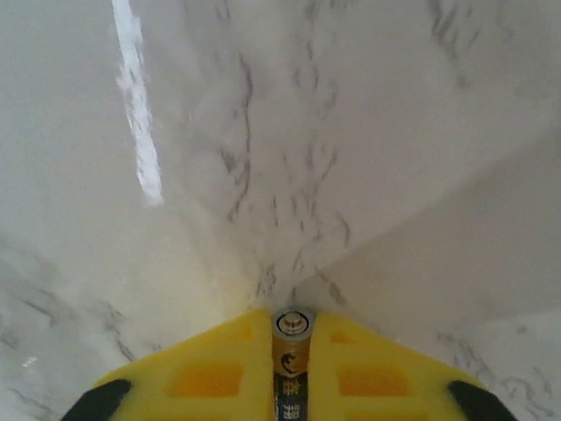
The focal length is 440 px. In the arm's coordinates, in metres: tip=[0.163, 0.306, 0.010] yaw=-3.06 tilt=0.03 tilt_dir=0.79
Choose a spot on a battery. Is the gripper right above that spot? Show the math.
Battery: pixel (292, 323)
Where the gripper would land: (291, 335)
Error right in the picture ≈ -0.001 m
Error up in the picture ≈ 0.006 m
Picture right, in the arm's axes = (cos(yaw), sin(yaw)) = (cos(-3.06), sin(-3.06)) = (-0.997, -0.082)
Picture up, in the arm's axes = (-sin(yaw), cos(yaw)) = (0.082, -0.997)
Move = error right × picture right + error up × picture up = -0.001 × (-0.997, -0.082) + 0.006 × (0.082, -0.997) = (0.001, -0.006) m
Target = tip + move = (0.163, 0.306) + (0.001, -0.006) = (0.164, 0.300) m
Length of the move = √(0.001² + (-0.006)²) = 0.006 m
Lined up (within 0.02 m)? 0.006 < 0.02, so yes
